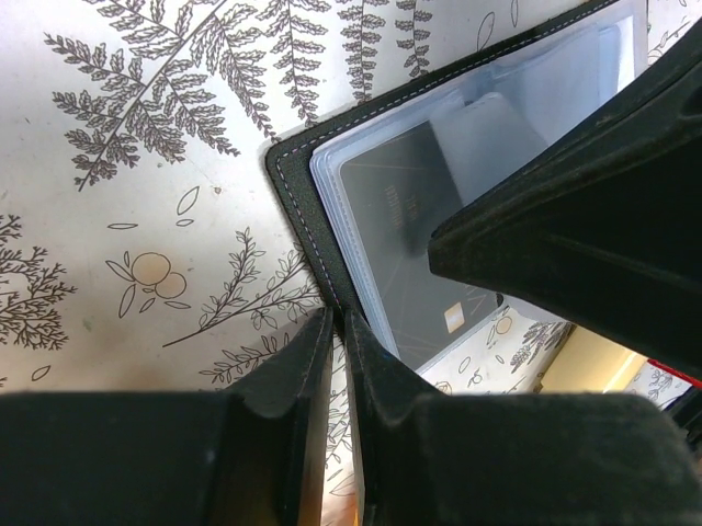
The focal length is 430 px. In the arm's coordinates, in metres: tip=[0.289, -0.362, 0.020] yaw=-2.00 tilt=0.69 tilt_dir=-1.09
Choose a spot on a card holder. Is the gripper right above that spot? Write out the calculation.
Card holder: at (366, 181)
Spot straight below the gripper: (337, 318)
Gap right in the image ≈ 0.005 m
Gap up in the image ≈ 0.049 m
Image right, in the arm's axes = (cos(yaw), sin(yaw)) = (cos(-2.00), sin(-2.00)) = (-0.416, -0.909)
Image up, in the arm's axes = (-sin(yaw), cos(yaw)) = (0.909, -0.416)
Move = gap right · image right + gap up · image up = 0.005 · (-0.416, -0.909) + 0.049 · (0.909, -0.416) = (0.042, -0.025) m
Target = tip + move = (0.289, -0.362) + (0.042, -0.025) = (0.331, -0.387) m
Distance to move = √(0.042² + (-0.025)²) = 0.049 m
Lined up (within 0.02 m)? 0.049 ≥ 0.02, so no
